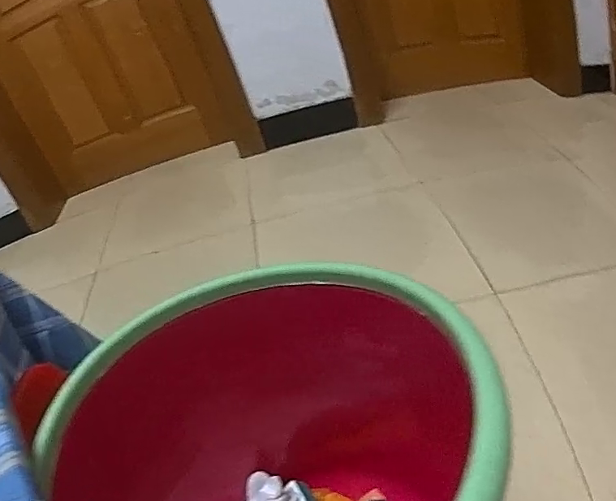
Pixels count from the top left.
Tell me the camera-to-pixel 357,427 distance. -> 36.6cm
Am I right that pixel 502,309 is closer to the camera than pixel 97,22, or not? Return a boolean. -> true
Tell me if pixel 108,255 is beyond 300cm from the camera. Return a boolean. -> false
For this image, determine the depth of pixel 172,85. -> 182.7cm
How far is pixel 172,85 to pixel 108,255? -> 75.4cm
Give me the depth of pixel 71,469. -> 24.3cm
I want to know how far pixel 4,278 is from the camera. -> 47.1cm
